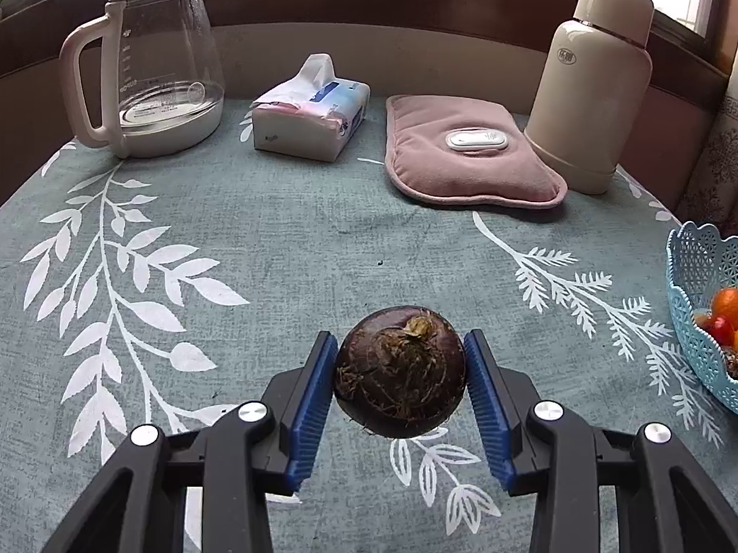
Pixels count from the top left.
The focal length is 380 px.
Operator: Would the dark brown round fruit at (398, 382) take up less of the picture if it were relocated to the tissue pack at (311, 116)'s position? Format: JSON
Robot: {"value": "yes"}
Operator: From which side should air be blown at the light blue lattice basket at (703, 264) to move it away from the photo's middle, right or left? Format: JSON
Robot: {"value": "left"}
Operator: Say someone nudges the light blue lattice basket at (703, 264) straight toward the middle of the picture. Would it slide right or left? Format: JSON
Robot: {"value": "left"}
